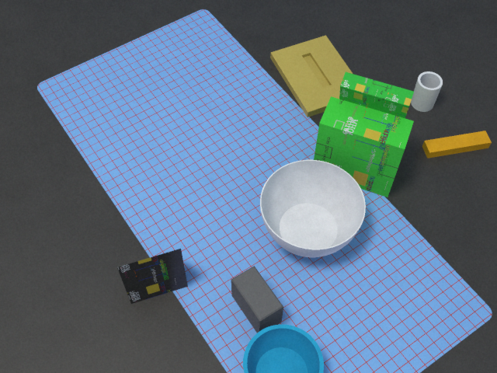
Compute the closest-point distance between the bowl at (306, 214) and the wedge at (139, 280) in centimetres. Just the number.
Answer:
9.8
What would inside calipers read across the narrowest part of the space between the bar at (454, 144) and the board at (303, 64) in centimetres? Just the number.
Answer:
10.7
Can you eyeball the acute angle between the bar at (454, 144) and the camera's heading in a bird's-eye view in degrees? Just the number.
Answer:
78
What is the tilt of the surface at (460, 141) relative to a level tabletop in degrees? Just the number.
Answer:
0
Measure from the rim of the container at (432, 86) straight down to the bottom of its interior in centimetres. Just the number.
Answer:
3.7
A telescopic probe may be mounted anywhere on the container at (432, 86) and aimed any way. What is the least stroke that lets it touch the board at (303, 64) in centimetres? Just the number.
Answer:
6.3
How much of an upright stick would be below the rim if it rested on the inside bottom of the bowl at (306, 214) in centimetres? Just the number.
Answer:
5.8
